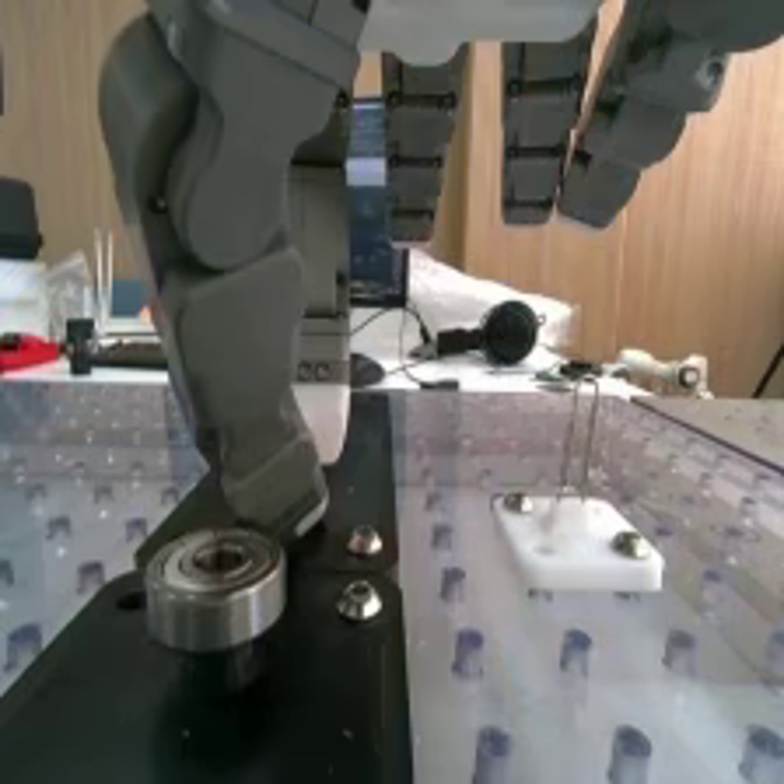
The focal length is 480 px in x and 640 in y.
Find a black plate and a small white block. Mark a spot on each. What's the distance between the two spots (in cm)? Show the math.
Black plate: at (351, 701), depth ~ 8.2 cm
Small white block: at (575, 547), depth ~ 13.6 cm
Gap across the image ~ 5.9 cm
Depth gap = 13.6 - 8.2 = 5.4 cm
Total distance = sqrt(gap across the image**2 + depth gap**2) = sqrt(5.9**2 + 5.4**2) = 8.0 cm
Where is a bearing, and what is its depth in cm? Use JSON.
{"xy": [215, 593], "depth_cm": 7.8}
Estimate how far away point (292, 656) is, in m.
0.092
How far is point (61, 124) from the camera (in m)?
2.567
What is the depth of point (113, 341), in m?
1.000
